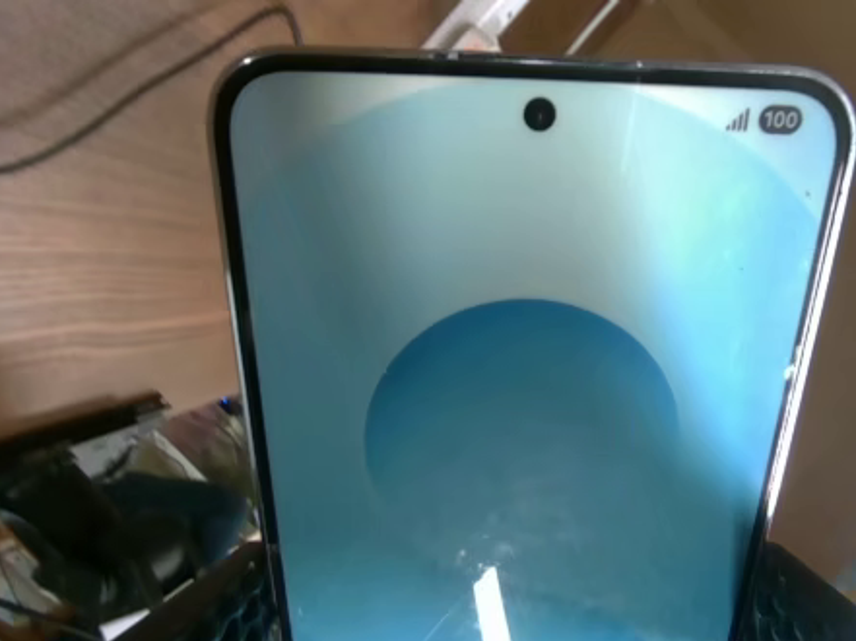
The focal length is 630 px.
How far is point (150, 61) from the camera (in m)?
0.309
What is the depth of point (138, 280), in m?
0.448
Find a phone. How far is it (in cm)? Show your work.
Location: (534, 232)
Edges: (241, 375), (802, 375)
Span in pixels = 802 - 241 = 561 px
Real span: about 7.0 cm
Distance from the camera = focal length * real span / span in pixels = 630 * 7.0 / 561 = 7.9 cm
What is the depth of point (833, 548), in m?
0.897
